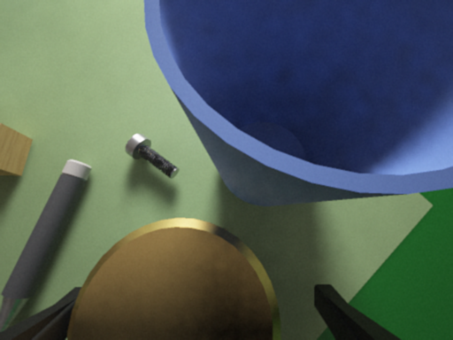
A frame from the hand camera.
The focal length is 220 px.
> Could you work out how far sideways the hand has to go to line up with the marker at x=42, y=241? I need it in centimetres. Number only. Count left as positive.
8.5
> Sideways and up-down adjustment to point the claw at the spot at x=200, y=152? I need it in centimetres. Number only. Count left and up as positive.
(0.5, 7.3)
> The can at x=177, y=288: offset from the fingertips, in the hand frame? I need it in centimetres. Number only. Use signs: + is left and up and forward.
(0.9, 1.5, -1.9)
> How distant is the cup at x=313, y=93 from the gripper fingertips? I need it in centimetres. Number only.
11.5
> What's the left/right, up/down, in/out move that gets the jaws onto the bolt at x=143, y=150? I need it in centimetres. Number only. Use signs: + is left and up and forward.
(3.8, 7.4, 2.6)
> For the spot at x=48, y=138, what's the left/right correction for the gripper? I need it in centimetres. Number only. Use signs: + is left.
10.6
